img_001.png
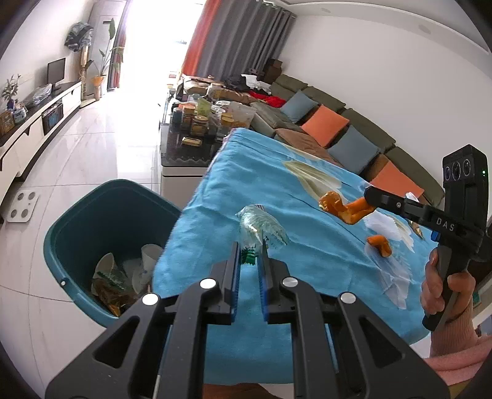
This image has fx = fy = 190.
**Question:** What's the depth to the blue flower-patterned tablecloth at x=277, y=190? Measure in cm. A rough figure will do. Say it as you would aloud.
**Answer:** Twenty-nine centimetres

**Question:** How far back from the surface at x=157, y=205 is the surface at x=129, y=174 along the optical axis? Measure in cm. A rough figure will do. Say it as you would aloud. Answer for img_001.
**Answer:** Eighty-eight centimetres

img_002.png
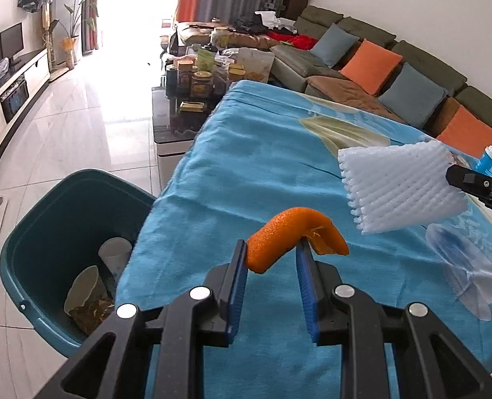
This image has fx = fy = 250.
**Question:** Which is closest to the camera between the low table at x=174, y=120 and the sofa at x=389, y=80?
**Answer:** The low table

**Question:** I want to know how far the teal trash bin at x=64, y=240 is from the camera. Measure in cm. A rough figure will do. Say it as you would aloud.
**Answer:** Twenty-six centimetres

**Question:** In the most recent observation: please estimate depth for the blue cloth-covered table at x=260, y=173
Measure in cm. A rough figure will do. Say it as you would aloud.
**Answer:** Twenty-four centimetres

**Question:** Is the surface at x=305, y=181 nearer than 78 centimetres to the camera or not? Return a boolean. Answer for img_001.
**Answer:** True

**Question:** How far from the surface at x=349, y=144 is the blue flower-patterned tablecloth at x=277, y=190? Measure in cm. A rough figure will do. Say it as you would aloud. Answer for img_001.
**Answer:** One hundred fifty-nine centimetres

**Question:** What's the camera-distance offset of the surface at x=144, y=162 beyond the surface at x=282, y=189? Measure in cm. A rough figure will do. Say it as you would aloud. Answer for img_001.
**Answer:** Ninety-nine centimetres

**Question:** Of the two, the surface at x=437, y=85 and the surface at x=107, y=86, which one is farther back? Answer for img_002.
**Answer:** The surface at x=107, y=86

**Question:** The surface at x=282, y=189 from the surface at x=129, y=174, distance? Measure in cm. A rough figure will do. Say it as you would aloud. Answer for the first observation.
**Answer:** One hundred twenty-four centimetres

